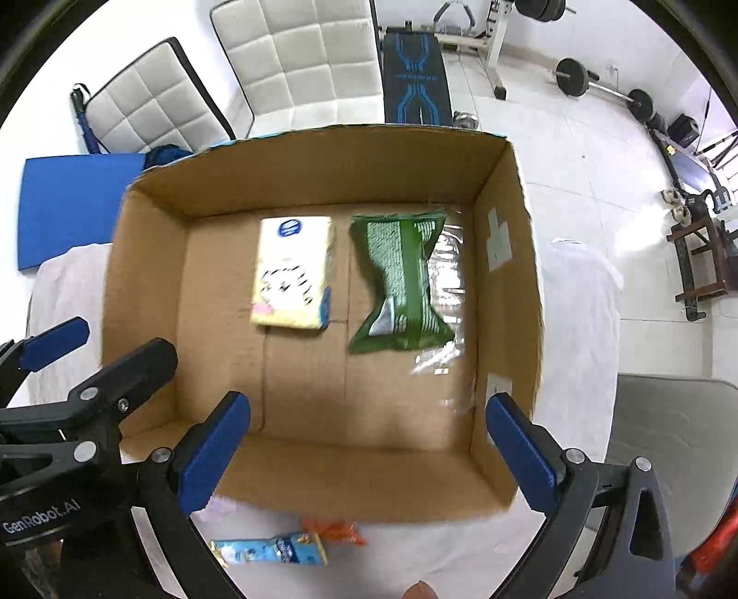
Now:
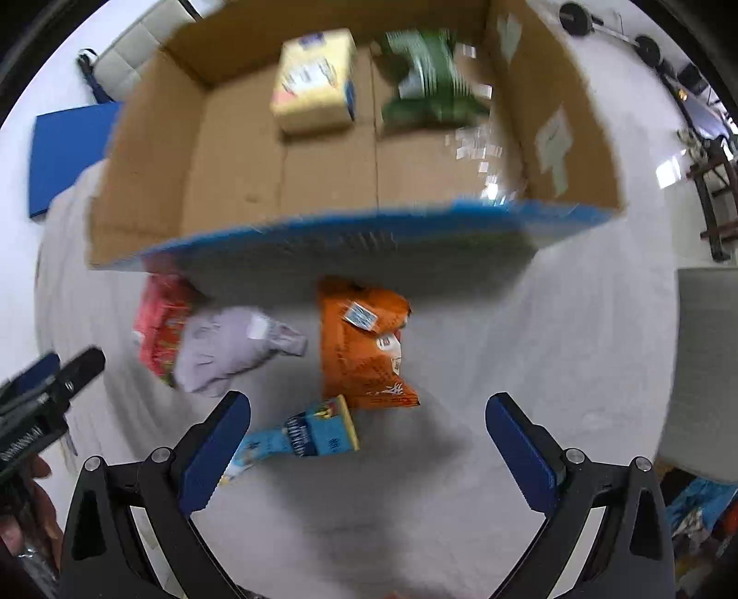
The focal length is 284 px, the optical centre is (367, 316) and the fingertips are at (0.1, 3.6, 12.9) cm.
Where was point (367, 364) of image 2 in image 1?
[332, 525]
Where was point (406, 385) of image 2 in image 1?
[360, 538]
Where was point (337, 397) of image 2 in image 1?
[313, 532]
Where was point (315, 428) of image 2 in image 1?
[297, 548]
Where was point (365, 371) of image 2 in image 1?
[330, 527]
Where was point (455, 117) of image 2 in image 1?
[421, 346]
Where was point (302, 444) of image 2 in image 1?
[288, 556]
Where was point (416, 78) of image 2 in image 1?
[387, 319]
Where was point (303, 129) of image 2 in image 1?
[280, 326]
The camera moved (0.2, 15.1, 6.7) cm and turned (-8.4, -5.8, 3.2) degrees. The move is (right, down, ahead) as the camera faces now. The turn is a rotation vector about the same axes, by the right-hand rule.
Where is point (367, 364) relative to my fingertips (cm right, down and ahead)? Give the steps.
Match in image 1: (332, 525)
Lens distortion: too large to triangulate
Depth by eye ≈ 22.0 cm
Right of the camera = (x - centre x) · depth / focal length = (367 - 367) · 22.0 / 284 = 0.0 cm
Down from the camera = (y - centre y) · depth / focal length = (364 - 316) · 22.0 / 284 = 3.7 cm
Offset = (right, down, depth) - fingertips = (0.0, 3.7, 22.0) - (0.1, 3.6, 12.9) = (-0.1, 0.1, 9.1) cm
If I closed now, would that point be between the fingertips? no
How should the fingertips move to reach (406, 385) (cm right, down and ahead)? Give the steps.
Match in image 1: (360, 538)
Lens distortion: too large to triangulate
Depth by eye ≈ 21.9 cm
Right of the camera ≈ 3.1 cm
Down from the camera ≈ 5.5 cm
Offset = (right, down, depth) - fingertips = (3.1, 5.5, 21.9) - (0.1, 3.6, 12.9) = (3.0, 1.9, 9.0) cm
If I closed now, would that point be between the fingertips? no
